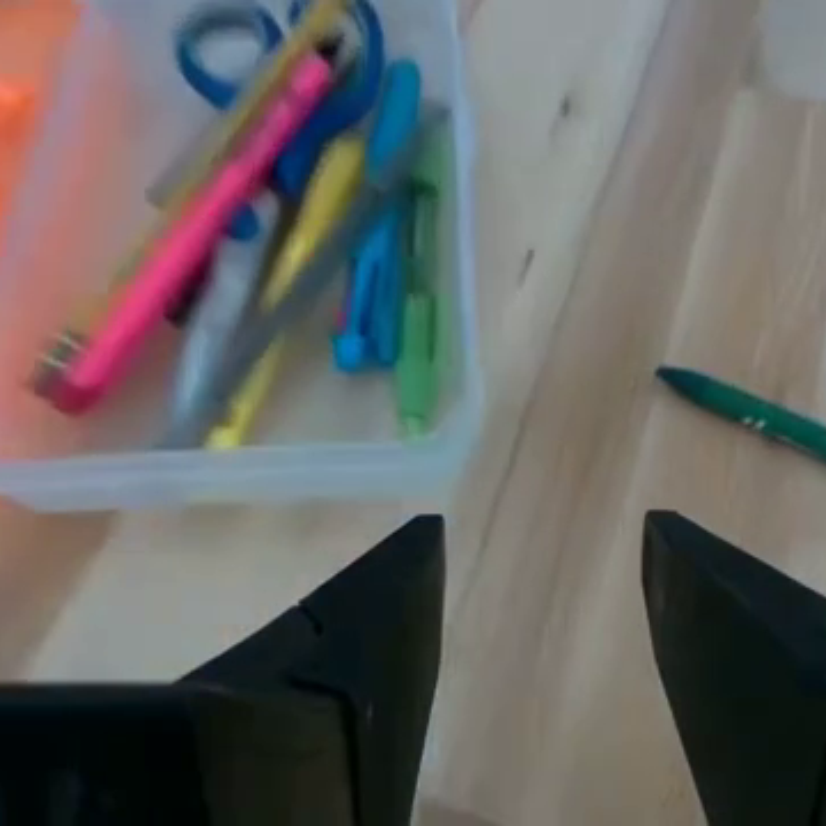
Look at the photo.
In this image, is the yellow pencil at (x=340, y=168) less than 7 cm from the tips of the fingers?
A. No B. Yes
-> A.
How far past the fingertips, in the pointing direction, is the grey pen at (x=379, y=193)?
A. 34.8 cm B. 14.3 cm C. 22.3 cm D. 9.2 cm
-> B.
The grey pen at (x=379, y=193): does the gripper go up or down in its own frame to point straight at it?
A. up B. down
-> A.
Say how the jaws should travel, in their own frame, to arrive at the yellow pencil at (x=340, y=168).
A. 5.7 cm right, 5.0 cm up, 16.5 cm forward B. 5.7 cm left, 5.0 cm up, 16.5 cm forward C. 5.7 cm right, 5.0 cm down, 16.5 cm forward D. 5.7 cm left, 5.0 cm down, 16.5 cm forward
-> B.
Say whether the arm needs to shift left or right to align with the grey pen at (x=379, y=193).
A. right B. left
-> B.
